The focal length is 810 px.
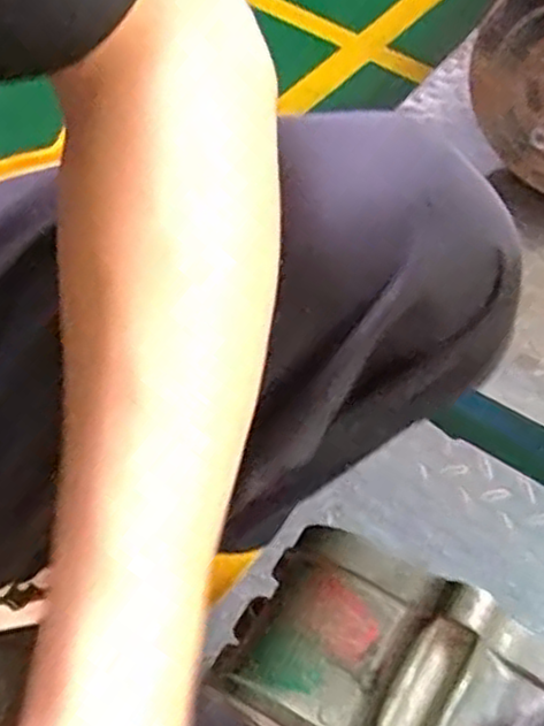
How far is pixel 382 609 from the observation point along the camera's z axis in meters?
0.336

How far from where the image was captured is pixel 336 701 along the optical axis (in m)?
0.320

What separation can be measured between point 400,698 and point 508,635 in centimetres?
5.1

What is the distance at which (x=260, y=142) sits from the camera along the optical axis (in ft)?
0.907

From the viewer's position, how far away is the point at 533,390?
714mm

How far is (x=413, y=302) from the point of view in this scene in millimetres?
291

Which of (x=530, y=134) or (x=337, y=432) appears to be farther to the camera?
(x=530, y=134)

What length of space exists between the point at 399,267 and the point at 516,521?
41.5cm

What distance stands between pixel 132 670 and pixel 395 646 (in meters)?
0.168

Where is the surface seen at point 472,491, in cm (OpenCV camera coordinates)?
(16.5, 10.6, 65.7)

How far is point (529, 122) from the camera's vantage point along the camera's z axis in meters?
0.802

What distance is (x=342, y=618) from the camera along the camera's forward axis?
335 millimetres

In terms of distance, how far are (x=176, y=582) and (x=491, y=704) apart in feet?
0.597

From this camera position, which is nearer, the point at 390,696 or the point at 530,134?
the point at 390,696

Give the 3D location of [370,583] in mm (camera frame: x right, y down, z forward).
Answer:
(42, 93, 340)

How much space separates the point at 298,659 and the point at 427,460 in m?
0.369

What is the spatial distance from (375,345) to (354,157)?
3.01 inches

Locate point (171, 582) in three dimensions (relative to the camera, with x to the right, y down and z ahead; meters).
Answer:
(-0.025, 0.055, 0.201)

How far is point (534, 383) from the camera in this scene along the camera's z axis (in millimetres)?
721

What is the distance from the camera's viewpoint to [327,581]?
1.130 feet
